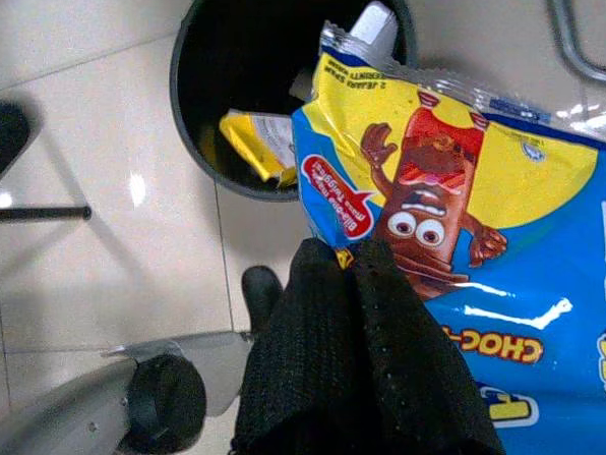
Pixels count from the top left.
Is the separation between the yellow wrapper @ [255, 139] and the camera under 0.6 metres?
yes

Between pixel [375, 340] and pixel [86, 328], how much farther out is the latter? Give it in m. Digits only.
0.728

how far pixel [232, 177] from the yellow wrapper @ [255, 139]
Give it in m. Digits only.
0.070

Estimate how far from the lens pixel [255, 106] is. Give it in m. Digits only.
0.538

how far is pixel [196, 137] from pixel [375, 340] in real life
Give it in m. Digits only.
0.409

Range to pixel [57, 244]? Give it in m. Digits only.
0.805

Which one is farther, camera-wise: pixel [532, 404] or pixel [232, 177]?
pixel [232, 177]

